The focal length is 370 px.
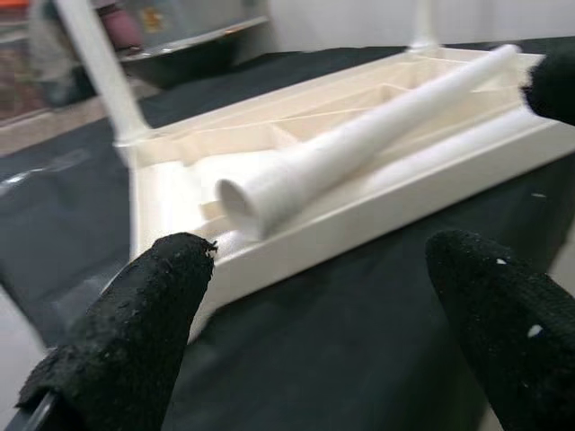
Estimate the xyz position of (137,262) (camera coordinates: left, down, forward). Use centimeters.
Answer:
(3.2, 1.0, 7.7)

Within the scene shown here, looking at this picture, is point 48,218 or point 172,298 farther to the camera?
point 48,218

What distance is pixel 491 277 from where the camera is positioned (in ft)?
0.241

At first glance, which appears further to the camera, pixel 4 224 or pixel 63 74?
pixel 63 74

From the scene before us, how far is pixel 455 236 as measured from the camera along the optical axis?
0.297 feet

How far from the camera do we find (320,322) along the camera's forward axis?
0.196 m

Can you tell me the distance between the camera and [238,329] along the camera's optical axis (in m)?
0.201

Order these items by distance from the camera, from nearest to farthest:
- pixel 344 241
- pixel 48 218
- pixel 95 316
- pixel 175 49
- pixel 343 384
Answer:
pixel 95 316
pixel 343 384
pixel 344 241
pixel 48 218
pixel 175 49

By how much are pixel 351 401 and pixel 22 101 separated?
1.157 meters

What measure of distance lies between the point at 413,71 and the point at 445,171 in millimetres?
290

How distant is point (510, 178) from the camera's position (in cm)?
27.2

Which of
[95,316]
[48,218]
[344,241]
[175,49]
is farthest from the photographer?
[175,49]

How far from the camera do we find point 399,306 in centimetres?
19.6

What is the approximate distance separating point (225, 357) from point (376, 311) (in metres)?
0.084

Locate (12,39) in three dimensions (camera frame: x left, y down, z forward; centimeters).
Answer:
(69.6, -44.5, 90.9)

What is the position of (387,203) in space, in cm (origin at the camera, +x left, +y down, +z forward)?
(-6.5, -0.8, 24.2)

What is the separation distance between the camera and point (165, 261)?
0.078 meters

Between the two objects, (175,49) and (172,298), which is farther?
(175,49)

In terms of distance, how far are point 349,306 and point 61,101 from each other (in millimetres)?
1108

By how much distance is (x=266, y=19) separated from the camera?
3.195 feet

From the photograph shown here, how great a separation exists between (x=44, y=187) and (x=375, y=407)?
17.60 inches

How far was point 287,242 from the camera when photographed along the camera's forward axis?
230 millimetres

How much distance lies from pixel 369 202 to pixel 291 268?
2.64 inches
